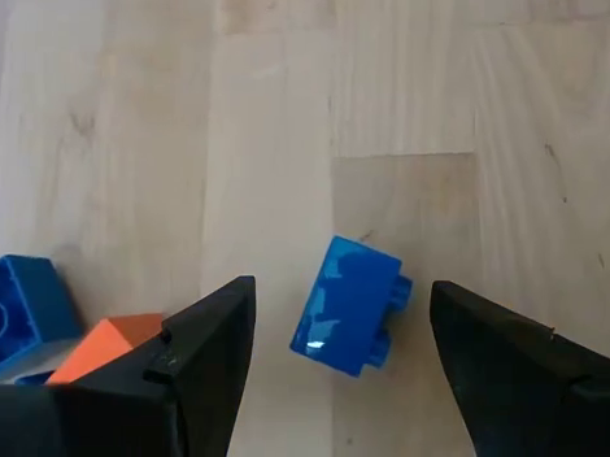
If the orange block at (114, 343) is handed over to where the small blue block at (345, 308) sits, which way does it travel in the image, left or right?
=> right
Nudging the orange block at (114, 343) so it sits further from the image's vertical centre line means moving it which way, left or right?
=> left
